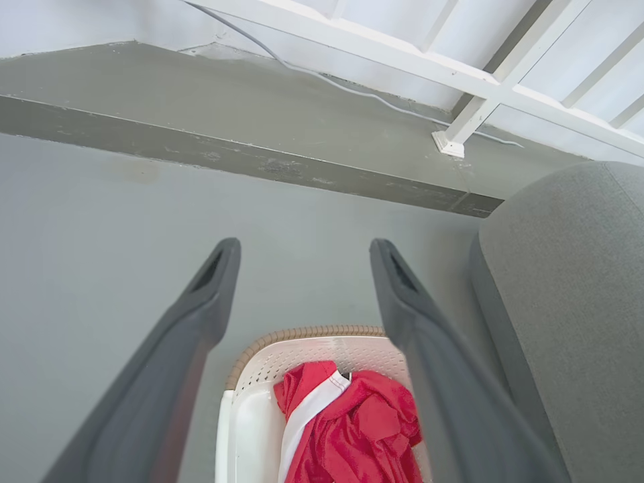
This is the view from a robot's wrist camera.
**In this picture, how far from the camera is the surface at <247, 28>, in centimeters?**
70.2 centimeters

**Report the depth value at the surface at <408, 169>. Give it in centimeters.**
68.7 centimeters

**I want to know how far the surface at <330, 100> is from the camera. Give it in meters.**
0.729 meters

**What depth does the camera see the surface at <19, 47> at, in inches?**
17.8 inches

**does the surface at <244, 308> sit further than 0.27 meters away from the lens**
yes

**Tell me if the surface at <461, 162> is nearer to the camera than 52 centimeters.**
no

